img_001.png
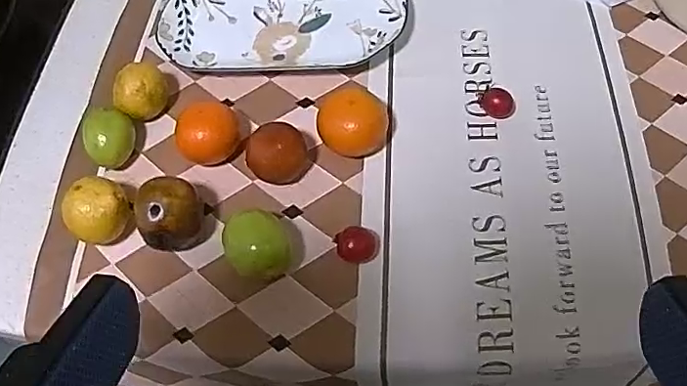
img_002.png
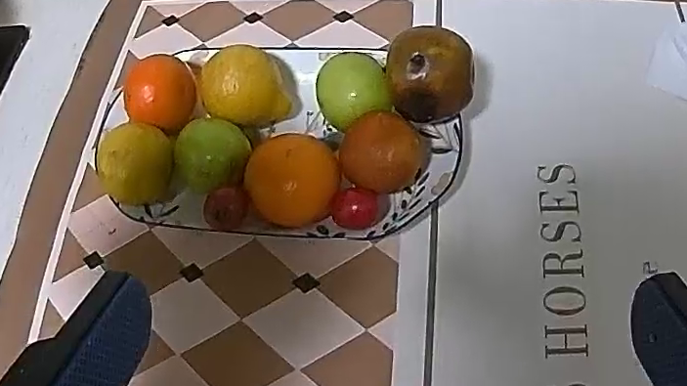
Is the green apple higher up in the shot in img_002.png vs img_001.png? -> yes
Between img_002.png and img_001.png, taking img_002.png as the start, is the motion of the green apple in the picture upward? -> no
